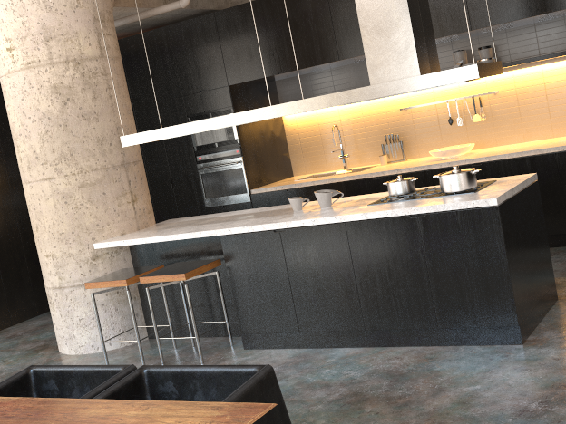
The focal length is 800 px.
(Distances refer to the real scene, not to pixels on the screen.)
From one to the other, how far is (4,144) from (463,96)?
17.0 feet

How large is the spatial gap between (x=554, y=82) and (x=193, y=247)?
4204mm

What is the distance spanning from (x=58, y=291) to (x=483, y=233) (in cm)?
388

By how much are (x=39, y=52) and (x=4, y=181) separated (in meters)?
2.79

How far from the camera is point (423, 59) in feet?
17.8

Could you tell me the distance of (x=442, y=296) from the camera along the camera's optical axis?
17.3 feet

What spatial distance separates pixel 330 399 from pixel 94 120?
135 inches

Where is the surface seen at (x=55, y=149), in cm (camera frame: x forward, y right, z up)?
(688, -193, 53)

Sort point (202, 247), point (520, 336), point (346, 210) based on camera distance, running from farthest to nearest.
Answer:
point (202, 247)
point (346, 210)
point (520, 336)

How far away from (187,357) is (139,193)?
65.7 inches

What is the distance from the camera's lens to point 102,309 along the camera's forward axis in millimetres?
7033

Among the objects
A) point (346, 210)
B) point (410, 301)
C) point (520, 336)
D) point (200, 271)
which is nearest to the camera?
point (520, 336)

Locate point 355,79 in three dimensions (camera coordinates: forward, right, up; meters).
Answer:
(9.41, 0.85, 1.57)

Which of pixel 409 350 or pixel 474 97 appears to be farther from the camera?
pixel 474 97

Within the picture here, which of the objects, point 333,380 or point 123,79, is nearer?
point 333,380

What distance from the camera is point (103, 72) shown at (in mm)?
7015

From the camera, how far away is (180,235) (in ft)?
20.8

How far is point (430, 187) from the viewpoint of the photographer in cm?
612

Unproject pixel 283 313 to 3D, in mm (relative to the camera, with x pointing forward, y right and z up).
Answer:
(5962, 5, -742)

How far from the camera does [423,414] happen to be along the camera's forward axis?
430 centimetres

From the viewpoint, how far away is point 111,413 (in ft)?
9.63

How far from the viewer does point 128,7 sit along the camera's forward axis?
8.57 meters
